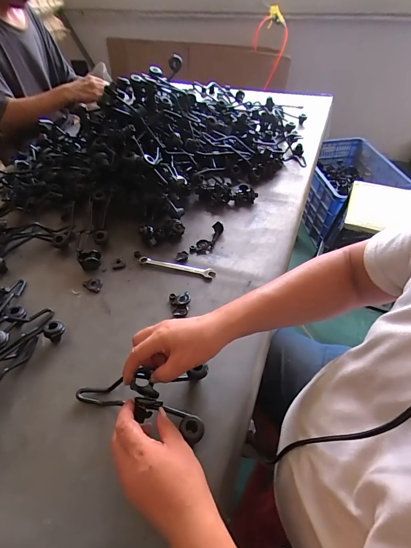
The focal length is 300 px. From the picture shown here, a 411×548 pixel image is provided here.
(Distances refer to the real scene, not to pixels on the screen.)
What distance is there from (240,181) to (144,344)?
24.72 inches

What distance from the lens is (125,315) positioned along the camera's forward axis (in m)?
0.555

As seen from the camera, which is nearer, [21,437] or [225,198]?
[21,437]

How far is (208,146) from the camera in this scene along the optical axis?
85.1 centimetres

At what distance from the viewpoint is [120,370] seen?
48.1 cm

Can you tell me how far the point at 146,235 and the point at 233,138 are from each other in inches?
16.84

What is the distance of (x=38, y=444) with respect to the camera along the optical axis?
404 millimetres

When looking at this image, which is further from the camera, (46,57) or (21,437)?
(46,57)

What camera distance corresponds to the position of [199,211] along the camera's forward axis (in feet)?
2.564

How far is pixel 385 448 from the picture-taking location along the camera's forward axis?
0.272 m

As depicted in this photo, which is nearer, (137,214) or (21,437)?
(21,437)

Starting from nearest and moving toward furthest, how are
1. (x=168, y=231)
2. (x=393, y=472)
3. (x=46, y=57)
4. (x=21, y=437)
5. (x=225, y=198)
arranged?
(x=393, y=472) < (x=21, y=437) < (x=168, y=231) < (x=225, y=198) < (x=46, y=57)

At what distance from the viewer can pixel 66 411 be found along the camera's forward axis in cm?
43.7

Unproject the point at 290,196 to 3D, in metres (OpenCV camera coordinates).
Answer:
(0.228, -0.209, 0.805)

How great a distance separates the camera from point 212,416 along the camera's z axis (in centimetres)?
43.2

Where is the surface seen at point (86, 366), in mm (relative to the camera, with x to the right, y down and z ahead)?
(-196, 153, 495)

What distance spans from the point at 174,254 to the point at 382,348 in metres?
0.462

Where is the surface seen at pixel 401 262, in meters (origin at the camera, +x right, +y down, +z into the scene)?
(0.223, -0.013, 0.340)

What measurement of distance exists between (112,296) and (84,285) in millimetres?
70

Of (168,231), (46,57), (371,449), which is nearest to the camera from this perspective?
(371,449)

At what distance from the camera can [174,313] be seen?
0.562 meters

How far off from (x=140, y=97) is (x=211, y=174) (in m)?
0.294

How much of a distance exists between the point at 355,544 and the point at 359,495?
4.5 cm
